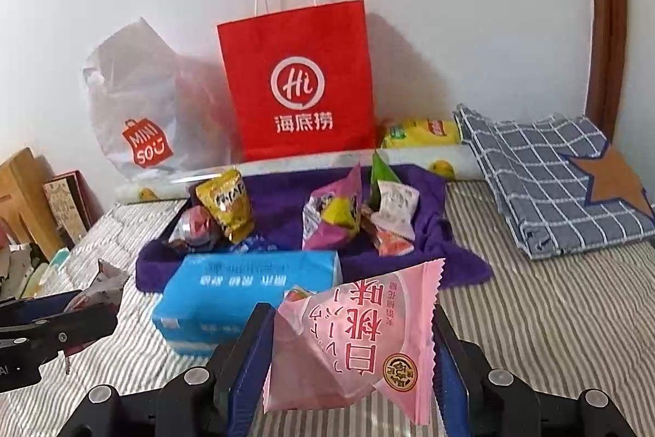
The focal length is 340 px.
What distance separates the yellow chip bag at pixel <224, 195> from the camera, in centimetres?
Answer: 37.7 cm.
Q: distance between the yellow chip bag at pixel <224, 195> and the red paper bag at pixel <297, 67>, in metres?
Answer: 0.229 m.
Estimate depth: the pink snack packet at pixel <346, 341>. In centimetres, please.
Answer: 10.9 cm.
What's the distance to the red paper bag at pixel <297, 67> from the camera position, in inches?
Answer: 18.3 in.
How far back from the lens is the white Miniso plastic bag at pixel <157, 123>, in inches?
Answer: 18.8 in.
